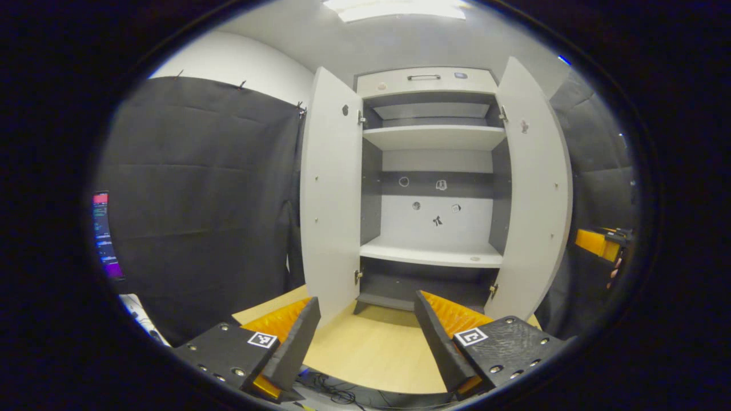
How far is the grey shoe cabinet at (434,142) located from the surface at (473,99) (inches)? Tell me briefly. Looks like 11.5 inches.
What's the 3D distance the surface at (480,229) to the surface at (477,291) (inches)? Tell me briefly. Around 13.4 inches, point to point.
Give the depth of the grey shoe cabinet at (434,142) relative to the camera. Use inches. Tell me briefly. That's 27.6 inches.
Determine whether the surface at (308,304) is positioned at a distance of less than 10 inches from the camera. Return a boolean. true
